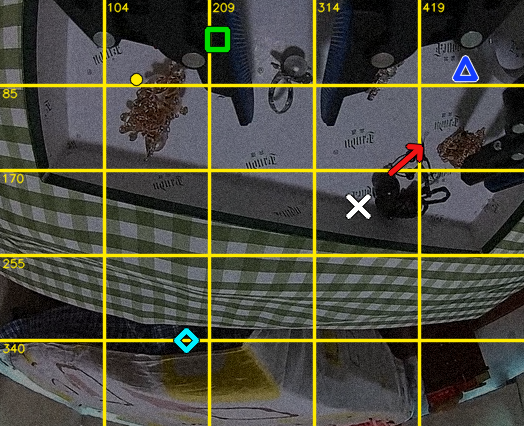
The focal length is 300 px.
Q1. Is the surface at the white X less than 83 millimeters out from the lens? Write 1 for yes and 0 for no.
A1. 0

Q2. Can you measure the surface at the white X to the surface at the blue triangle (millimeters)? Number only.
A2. 115

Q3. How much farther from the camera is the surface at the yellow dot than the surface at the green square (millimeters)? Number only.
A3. 65

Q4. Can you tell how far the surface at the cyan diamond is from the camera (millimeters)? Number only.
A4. 481

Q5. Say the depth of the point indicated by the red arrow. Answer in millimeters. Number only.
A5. 165

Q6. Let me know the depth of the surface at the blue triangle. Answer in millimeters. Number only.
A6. 125

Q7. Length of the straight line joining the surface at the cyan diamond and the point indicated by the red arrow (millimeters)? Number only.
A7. 477

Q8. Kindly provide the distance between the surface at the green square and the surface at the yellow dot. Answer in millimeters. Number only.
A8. 88

